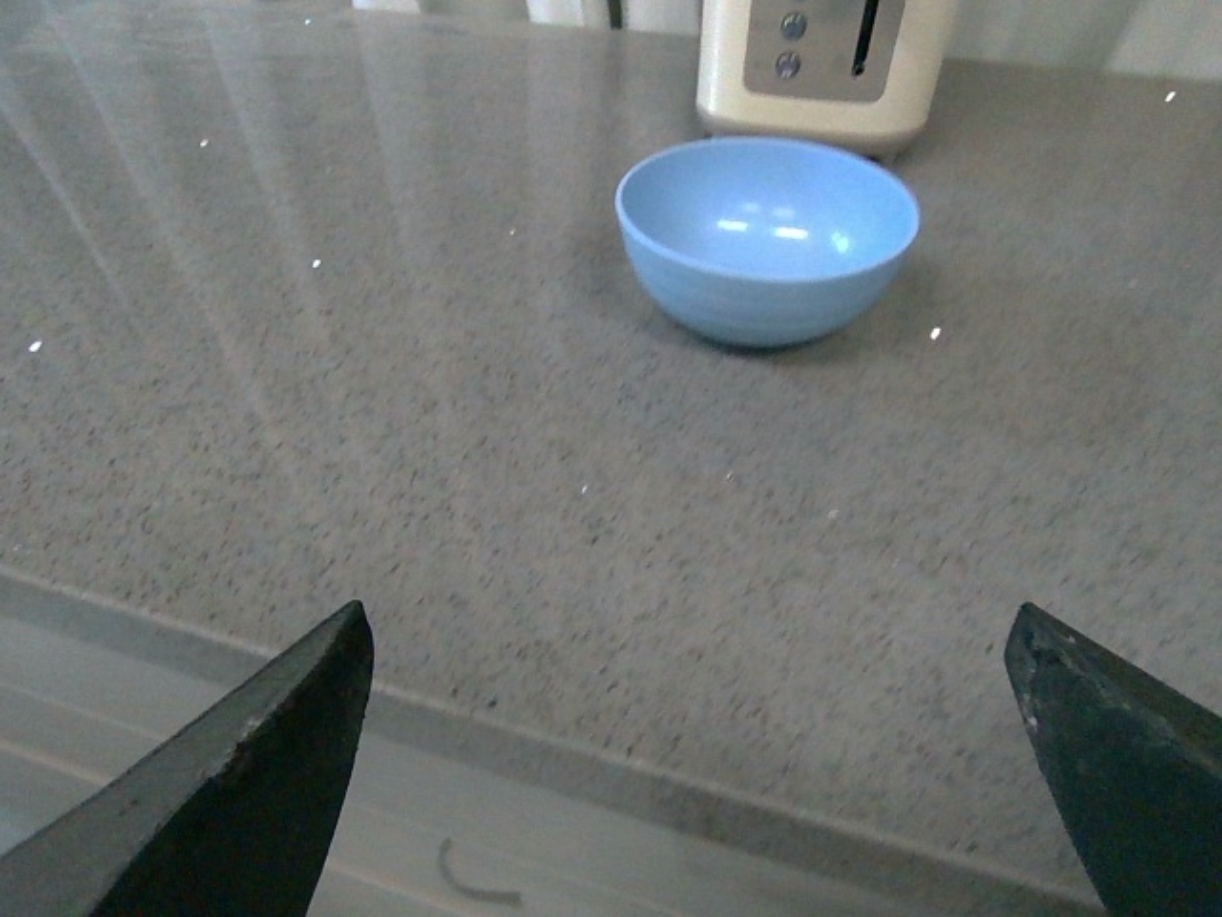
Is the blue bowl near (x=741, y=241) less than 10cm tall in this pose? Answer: yes
